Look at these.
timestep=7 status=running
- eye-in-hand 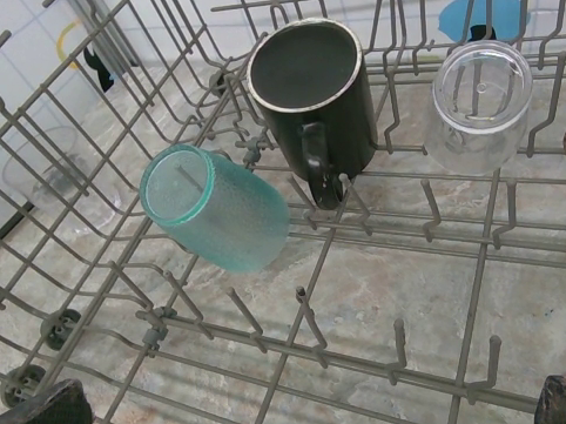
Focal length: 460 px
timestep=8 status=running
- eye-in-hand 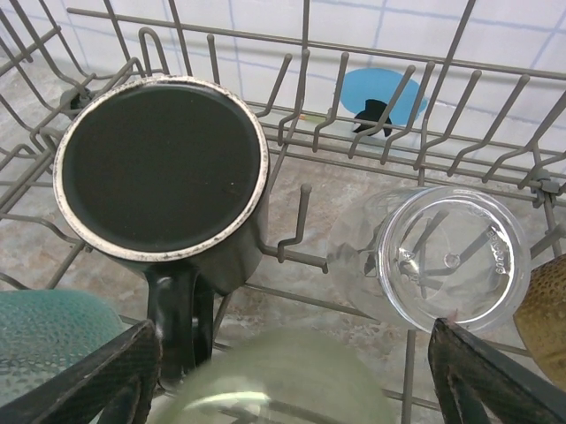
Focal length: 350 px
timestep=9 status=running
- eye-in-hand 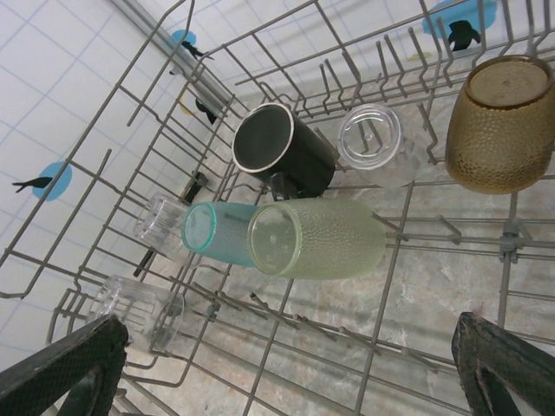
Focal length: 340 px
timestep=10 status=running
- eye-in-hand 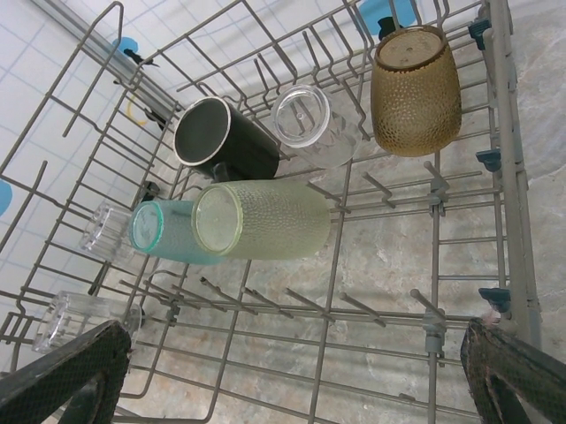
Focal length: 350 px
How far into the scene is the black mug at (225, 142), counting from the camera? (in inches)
13.6 inches
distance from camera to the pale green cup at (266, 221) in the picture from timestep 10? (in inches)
10.9 inches
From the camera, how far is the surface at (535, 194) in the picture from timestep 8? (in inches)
10.9 inches
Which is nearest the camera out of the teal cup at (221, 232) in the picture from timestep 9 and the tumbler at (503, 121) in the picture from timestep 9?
the tumbler
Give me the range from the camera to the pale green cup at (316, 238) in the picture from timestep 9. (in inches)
10.2 inches
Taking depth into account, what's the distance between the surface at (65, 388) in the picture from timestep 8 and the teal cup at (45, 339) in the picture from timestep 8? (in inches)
3.7 inches
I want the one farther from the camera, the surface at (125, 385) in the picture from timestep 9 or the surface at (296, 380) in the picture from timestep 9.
the surface at (125, 385) in the picture from timestep 9
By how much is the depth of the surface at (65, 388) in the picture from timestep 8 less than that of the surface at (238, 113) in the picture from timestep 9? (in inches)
27.5 inches
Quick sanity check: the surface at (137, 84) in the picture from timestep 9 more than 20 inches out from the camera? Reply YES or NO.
YES
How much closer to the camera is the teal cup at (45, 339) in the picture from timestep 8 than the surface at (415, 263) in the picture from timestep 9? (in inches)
7.8 inches
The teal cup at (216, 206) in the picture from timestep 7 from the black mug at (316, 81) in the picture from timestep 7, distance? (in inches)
4.1 inches
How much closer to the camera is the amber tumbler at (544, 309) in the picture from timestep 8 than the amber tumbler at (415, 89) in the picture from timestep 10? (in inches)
3.4 inches
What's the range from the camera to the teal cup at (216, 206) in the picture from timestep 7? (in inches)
11.3 inches
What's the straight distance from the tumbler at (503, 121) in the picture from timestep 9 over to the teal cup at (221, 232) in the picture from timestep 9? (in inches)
10.0 inches
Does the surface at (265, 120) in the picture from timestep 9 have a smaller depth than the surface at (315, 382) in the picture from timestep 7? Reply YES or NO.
NO
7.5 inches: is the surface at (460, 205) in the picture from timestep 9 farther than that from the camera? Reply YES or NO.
YES
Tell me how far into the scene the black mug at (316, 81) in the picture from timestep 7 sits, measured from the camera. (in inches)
12.0 inches
